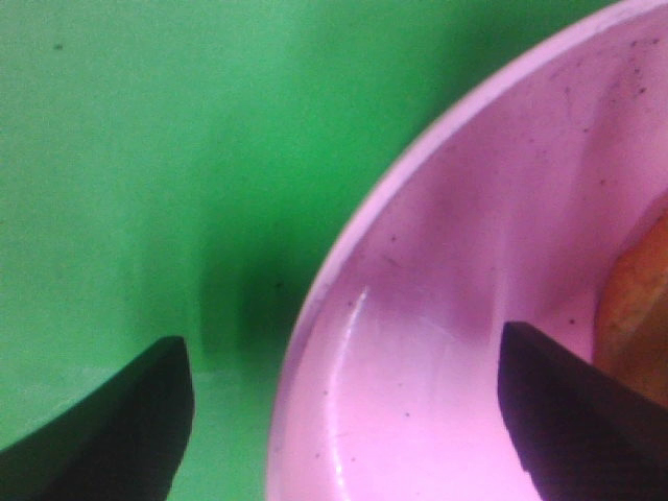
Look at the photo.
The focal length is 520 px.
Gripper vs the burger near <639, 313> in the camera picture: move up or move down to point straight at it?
Up
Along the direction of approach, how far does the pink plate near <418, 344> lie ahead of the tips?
Approx. 7 mm
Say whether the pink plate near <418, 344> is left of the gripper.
No
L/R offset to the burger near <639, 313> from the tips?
70 mm to the right
